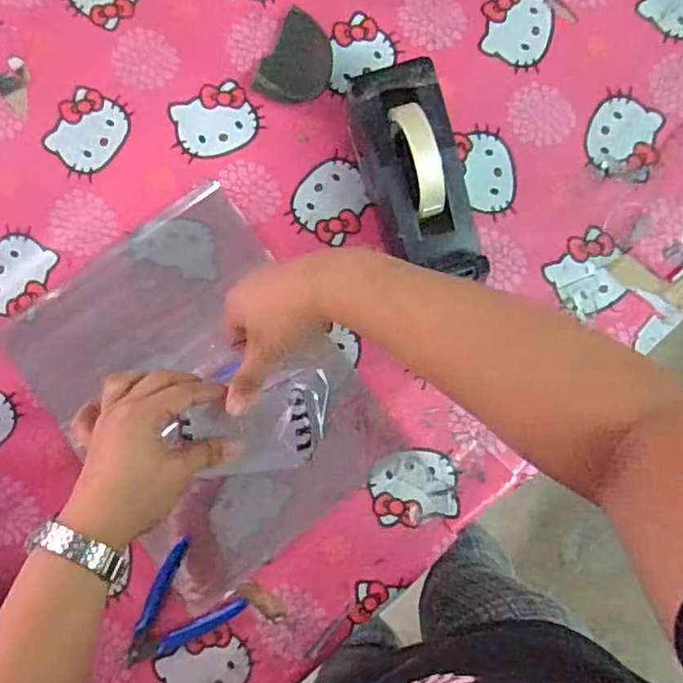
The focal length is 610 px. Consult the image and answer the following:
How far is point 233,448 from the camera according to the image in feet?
1.45

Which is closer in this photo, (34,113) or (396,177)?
(396,177)

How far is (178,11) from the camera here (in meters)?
0.61

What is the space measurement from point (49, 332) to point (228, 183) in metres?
0.22

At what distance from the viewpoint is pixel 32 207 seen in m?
0.60

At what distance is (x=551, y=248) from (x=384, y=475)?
27.0 centimetres

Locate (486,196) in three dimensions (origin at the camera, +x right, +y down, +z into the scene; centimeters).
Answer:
(14.1, -14.1, 59.4)

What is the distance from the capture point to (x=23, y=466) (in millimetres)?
578

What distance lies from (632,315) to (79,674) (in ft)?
1.74

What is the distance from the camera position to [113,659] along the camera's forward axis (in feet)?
1.82

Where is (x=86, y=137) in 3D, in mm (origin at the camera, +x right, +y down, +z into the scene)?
(-252, -201, 603)

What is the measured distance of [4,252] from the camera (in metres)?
0.59

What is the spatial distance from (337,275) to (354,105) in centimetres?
21.4

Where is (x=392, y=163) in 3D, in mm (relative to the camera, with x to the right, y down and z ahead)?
(43, -151, 519)

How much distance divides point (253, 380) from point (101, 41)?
40.9cm

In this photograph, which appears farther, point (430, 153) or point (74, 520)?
point (430, 153)

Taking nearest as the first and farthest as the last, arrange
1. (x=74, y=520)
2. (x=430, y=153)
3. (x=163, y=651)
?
1. (x=74, y=520)
2. (x=430, y=153)
3. (x=163, y=651)

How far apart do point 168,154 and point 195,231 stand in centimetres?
8.3

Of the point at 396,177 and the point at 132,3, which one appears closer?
the point at 396,177

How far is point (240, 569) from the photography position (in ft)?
1.86

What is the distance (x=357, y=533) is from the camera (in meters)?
0.57

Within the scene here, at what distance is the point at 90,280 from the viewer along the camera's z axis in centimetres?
59.1

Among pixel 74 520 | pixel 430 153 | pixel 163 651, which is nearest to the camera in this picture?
pixel 74 520
